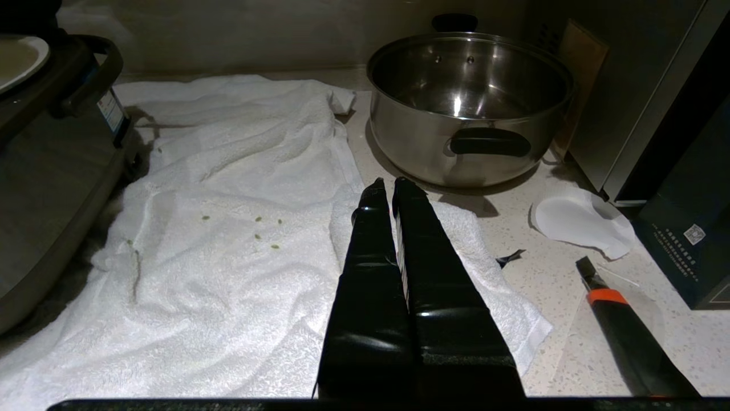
> What distance is the white towel at column 228, row 228 from the camera at? (Unit: m) No need to be exact.
0.40 metres.
> What is the depth value of the orange-banded knife at column 621, row 319? (Unit: m) No need to be exact.
0.31 metres.
> does the spot at column 587, row 206 sit further than 0.74 metres away from the lens
Return a boolean.
False
> Say how far the spot at column 687, row 56 is from the white towel at column 228, row 228. (Unit: m) No need to be exact.
0.43 metres.
